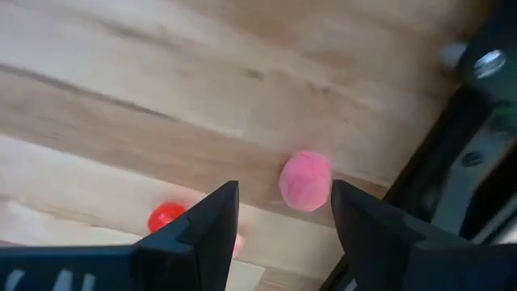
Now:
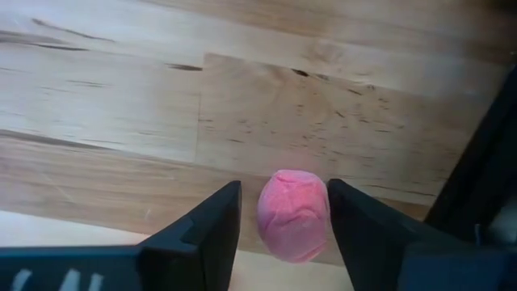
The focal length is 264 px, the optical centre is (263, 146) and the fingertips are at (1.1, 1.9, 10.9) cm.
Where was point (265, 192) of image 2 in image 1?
[288, 165]
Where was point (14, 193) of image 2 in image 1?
[92, 143]
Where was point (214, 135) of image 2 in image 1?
[261, 122]
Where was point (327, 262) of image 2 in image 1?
[323, 224]
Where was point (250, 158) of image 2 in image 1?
[281, 140]
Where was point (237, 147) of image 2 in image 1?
[275, 132]
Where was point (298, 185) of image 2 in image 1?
[311, 162]
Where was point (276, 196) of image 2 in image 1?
[296, 168]
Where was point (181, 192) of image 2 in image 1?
[225, 158]
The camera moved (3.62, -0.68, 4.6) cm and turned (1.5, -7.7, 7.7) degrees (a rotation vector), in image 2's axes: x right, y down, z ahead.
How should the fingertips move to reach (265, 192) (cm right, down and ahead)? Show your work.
In image 1: (288, 165)
Lens distortion: small
With the camera's turn undone = (288, 165) rotated by (-1.5, 7.7, -7.7) degrees = (327, 166)
Parallax in x = 327 - 265 = 62 px
Pixels from centre = 327 - 263 = 64 px
Depth = (focal length × move right - pixels from centre × move ahead) / parallax = (264 × 3.62 - 64 × 4.6) / 62 = (955.68 - 294.4) / 62 = 661.28 / 62 = 10.7 cm
Right of the camera = (x - centre x) × depth / focal length = (265 - 263) × 10.7 / 264 = 0.1 cm
Down from the camera = (y - centre y) × depth / focal length = (192 - 146) × 10.7 / 264 = 1.9 cm
Offset = (right, down, depth) - fingertips = (0.1, 1.9, 10.7) - (1.1, 1.9, 10.9) = (-1.0, 0.0, -0.2) cm
Between the fingers? yes
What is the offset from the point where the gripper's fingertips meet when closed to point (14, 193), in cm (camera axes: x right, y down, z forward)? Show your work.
In image 1: (92, 143)
Lens distortion: small
With the camera's turn undone = (92, 143) rotated by (-1.5, 7.7, -7.7) degrees = (140, 169)
Parallax in x = 140 - 14 = 126 px
Pixels from centre = 140 - 263 = -123 px
Depth = (focal length × move right - pixels from centre × move ahead) / parallax = (264 × 3.62 - (-123) × 4.6) / 126 = (955.68 - (-565.8)) / 126 = 1521.48 / 126 = 12.1 cm
Right of the camera = (x - centre x) × depth / focal length = (14 - 263) × 12.1 / 264 = -11.4 cm
Down from the camera = (y - centre y) × depth / focal length = (193 - 146) × 12.1 / 264 = 2.2 cm
Offset = (right, down, depth) - fingertips = (-11.4, 2.2, 12.1) - (1.1, 1.9, 10.9) = (-12.5, 0.3, 1.2) cm
Between the fingers? no
